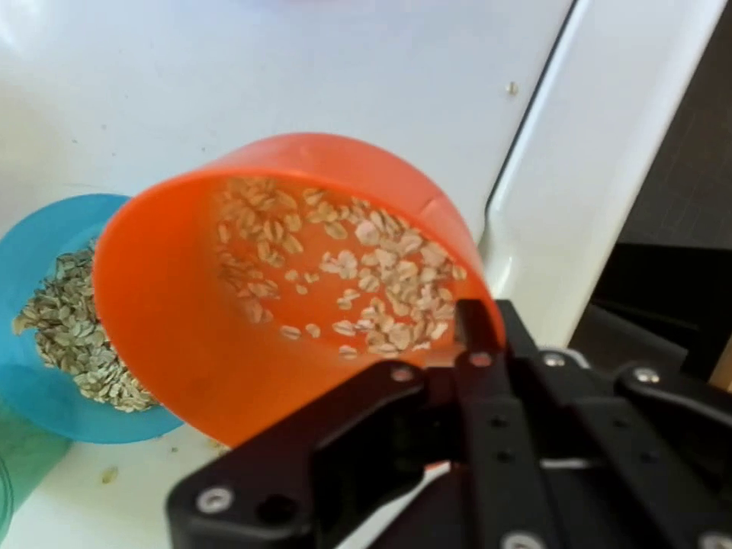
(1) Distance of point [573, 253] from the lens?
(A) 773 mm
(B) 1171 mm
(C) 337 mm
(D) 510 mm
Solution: C
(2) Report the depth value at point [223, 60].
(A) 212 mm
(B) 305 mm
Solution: B
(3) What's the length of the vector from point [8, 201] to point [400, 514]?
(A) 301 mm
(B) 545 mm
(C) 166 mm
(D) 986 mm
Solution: A
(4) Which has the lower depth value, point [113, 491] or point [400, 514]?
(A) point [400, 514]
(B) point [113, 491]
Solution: A
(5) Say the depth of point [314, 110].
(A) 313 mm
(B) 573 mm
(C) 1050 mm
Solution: A
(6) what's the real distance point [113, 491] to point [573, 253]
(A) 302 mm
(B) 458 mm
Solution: A
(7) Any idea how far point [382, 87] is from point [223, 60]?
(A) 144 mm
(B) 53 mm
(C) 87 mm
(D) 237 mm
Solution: C
